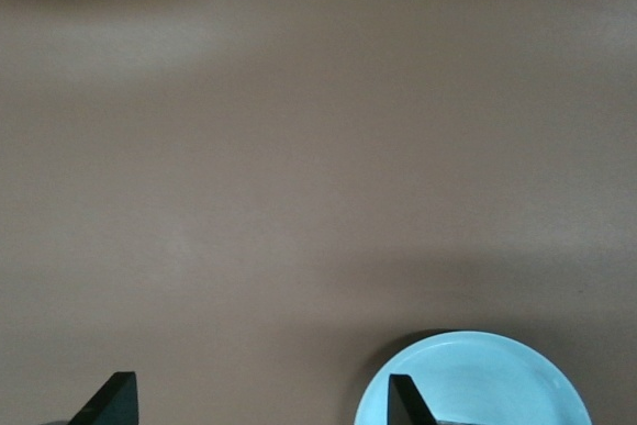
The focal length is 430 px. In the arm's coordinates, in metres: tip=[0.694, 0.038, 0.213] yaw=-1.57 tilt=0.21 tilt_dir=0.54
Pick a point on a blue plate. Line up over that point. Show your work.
Blue plate: pixel (477, 379)
Spot straight below the gripper: (305, 328)
Error right in the image ≈ 0.144 m
Error up in the image ≈ -0.044 m
Image right, in the arm's axes = (cos(yaw), sin(yaw)) = (cos(-1.57), sin(-1.57)) = (0.001, -1.000)
Image up, in the arm's axes = (-sin(yaw), cos(yaw)) = (1.000, 0.001)
Move = error right · image right + error up · image up = 0.144 · (0.001, -1.000) + (-0.044) · (1.000, 0.001) = (-0.044, -0.144) m
Goal = tip + move = (0.694, 0.038) + (-0.044, -0.144) = (0.650, -0.106) m
Length of the move = √((-0.044)² + (-0.144)²) = 0.151 m
Lined up before moving (within 0.02 m)? 0.151 ≥ 0.02, so no
